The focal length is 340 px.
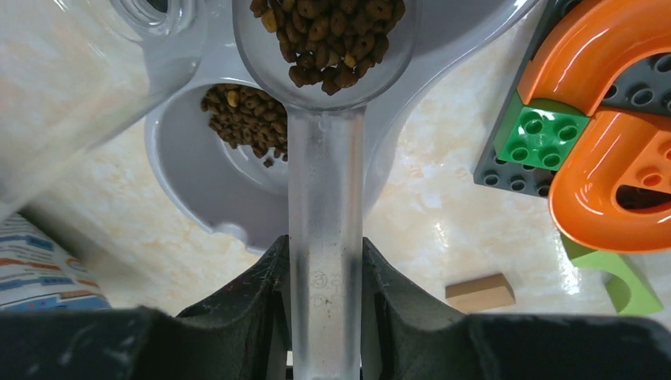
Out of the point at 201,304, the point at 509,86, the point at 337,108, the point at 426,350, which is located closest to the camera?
the point at 426,350

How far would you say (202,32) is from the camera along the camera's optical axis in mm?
153

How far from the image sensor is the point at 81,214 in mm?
364

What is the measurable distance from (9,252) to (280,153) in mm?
322

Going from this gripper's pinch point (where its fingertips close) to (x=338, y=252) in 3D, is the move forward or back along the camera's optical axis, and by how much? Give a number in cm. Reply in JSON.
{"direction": "back", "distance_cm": 3.9}

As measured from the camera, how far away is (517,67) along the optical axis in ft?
0.593

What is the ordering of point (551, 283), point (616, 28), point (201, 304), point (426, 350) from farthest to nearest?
point (551, 283), point (616, 28), point (201, 304), point (426, 350)

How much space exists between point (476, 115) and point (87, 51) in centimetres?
26.3

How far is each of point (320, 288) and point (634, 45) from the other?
16.3cm

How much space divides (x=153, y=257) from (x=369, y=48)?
1.239 feet

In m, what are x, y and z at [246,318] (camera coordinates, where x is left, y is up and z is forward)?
(0.017, -0.024, 0.064)

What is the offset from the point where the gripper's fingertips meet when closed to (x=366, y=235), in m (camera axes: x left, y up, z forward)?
(-0.030, -0.015, 0.136)

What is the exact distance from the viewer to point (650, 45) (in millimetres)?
139

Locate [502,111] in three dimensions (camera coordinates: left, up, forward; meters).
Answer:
(-0.096, 0.047, 0.196)

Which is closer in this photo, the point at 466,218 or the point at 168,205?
the point at 466,218

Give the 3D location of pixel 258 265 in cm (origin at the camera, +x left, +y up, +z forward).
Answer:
(2.4, -2.2, 10.5)

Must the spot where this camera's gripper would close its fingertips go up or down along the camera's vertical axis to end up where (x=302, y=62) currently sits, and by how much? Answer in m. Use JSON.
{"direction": "up", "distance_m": 0.058}

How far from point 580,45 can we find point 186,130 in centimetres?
21.5

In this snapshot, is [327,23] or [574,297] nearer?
[327,23]

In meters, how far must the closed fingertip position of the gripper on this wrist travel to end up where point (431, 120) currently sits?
0.109

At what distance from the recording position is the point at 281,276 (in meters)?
0.099

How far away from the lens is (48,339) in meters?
0.032

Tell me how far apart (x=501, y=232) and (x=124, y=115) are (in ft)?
0.984

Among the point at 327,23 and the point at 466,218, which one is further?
the point at 466,218

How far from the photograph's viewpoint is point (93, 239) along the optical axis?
0.390 meters

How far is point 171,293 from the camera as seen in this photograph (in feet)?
1.404

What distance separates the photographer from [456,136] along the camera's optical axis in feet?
0.697
